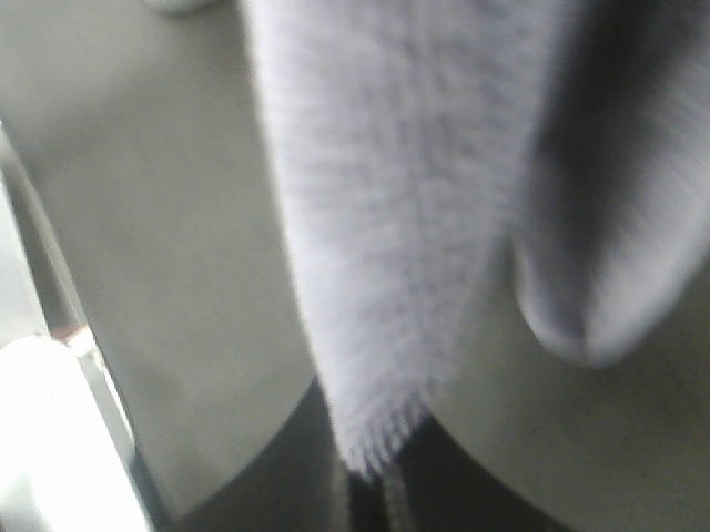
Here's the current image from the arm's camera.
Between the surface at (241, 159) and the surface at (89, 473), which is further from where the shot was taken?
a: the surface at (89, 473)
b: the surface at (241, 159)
b
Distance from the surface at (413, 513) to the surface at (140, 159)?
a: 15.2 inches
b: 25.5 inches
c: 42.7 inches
a
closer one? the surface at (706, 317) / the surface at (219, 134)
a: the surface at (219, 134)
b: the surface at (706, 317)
b
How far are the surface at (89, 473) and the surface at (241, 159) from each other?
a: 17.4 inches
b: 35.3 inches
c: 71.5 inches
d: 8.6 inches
d
